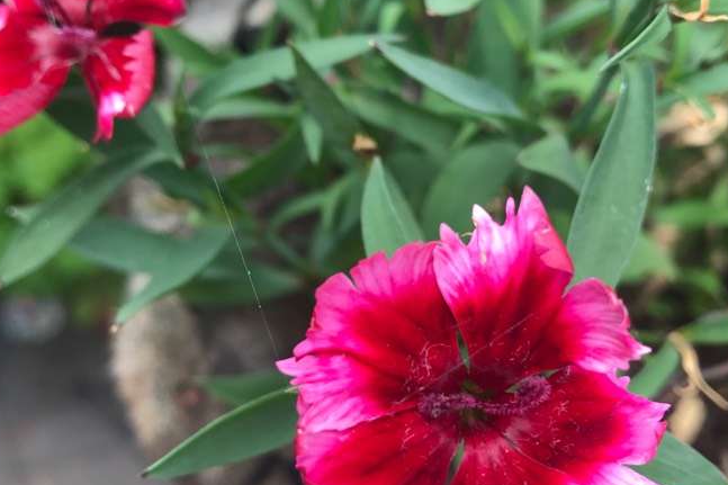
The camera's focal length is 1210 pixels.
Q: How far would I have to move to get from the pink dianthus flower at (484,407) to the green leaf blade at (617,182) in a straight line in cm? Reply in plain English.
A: Somewhere around 3.4 cm.
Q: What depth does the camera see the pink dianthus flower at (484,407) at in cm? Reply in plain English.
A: I'd say 13.0 cm.
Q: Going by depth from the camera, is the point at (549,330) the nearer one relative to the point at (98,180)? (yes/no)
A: Yes.
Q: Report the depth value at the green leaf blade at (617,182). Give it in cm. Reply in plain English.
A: 14.4 cm from the camera.
